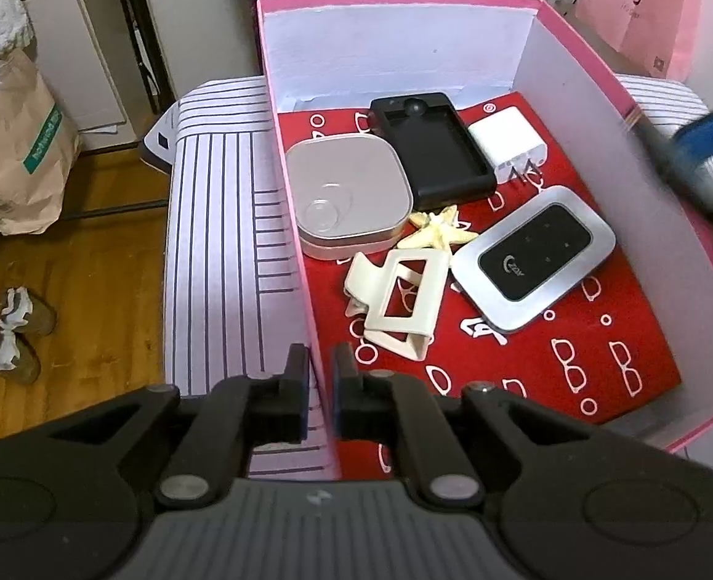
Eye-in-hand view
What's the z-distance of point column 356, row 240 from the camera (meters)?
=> around 0.255 meters
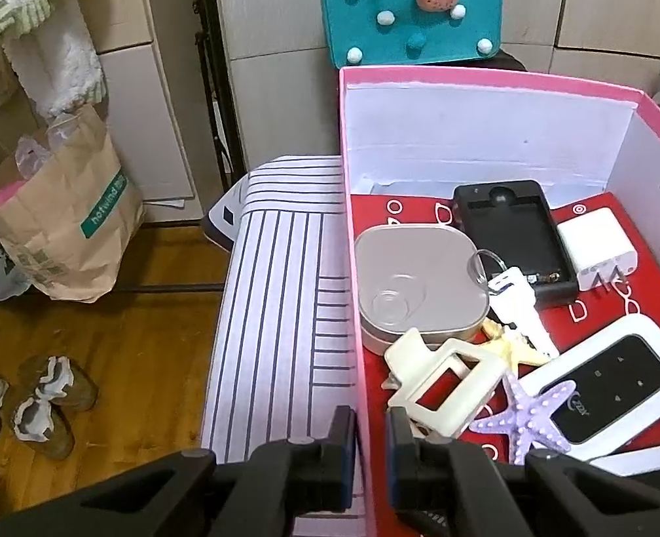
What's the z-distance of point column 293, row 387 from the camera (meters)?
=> around 0.250 meters
